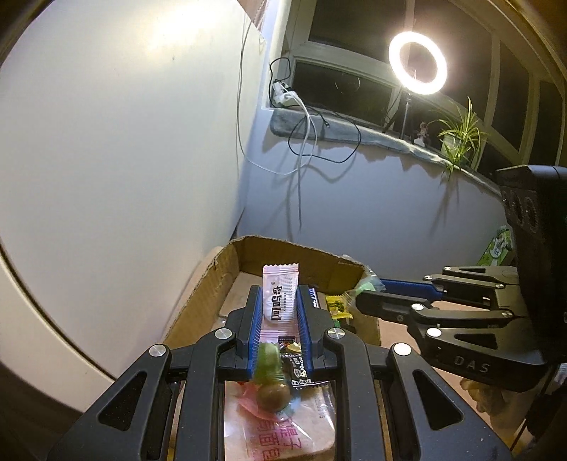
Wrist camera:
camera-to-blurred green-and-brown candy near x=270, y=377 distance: 132 mm
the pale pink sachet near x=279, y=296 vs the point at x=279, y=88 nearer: the pale pink sachet near x=279, y=296
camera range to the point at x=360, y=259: 786 mm
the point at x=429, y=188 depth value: 607 mm
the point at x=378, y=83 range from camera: 1007 mm
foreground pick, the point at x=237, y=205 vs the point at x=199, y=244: the point at x=199, y=244
